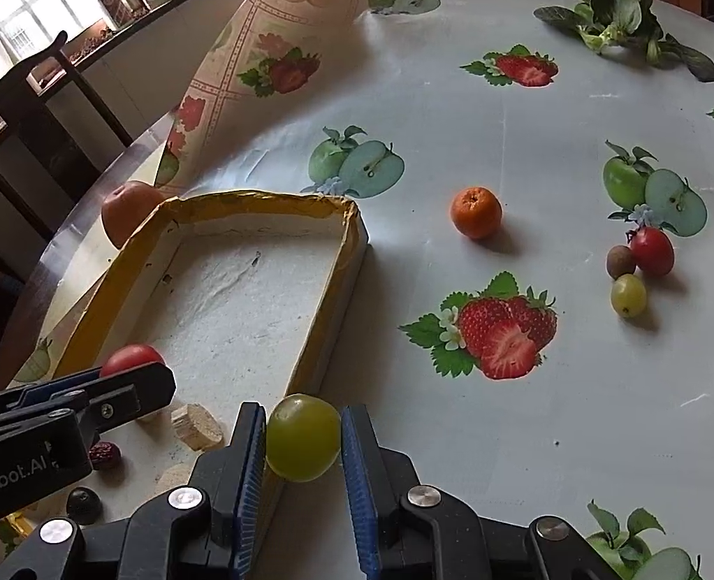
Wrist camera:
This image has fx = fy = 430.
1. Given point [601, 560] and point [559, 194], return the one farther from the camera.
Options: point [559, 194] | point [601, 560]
point [559, 194]
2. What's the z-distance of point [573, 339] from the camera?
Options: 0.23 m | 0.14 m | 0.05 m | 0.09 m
0.23 m
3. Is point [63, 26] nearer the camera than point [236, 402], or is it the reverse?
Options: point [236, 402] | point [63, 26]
point [236, 402]
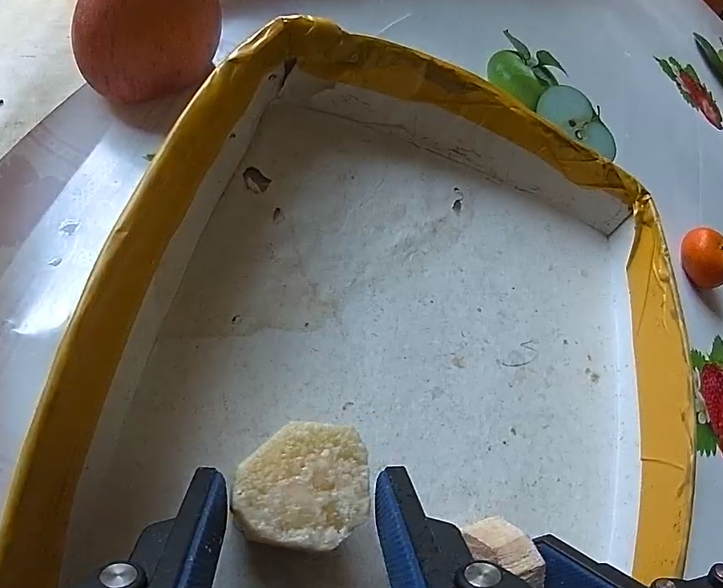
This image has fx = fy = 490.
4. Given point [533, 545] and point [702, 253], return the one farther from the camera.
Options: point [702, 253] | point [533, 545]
point [702, 253]
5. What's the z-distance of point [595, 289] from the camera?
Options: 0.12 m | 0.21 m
0.21 m
